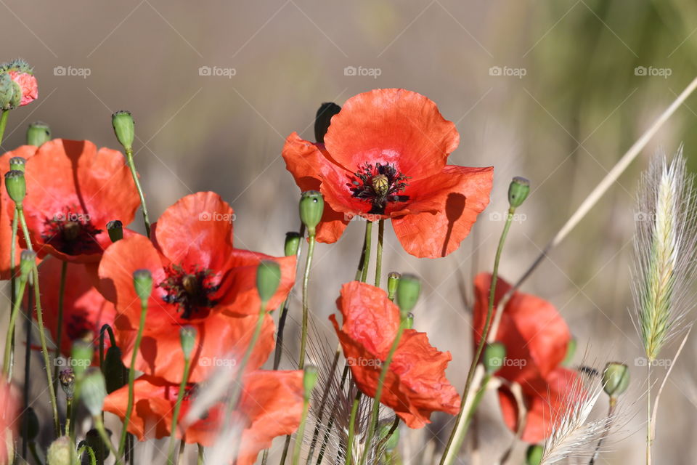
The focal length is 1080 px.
> depth from camera for the green stem located at (133, 376)
(Unit: centimetres) Round it. Don't use digits.
thirty-two centimetres
> Find out if the red poppy flower located at (391, 171) is farther than 30 centimetres from the camera
True or false?
true
> distance camera the poppy seed pod located at (311, 210)
(Unit: centimetres) Round it. Don't use digits.
thirty-five centimetres
> What depth does the camera see the surface at (449, 184) at, in centimetres? Round it. Don't use digits.
thirty-nine centimetres
> How far away from the viewer does the surface at (187, 214) sit, in centimetres? Round it. Don't use digits.
thirty-four centimetres
> how far away is the surface at (202, 259) from the camera in this shot
(Unit: centimetres) Round it. Don't use digits.
thirty-six centimetres
> what is distance of the surface at (83, 171) to the camera
(Unit: centimetres) Round it. Don't use digits.
thirty-eight centimetres
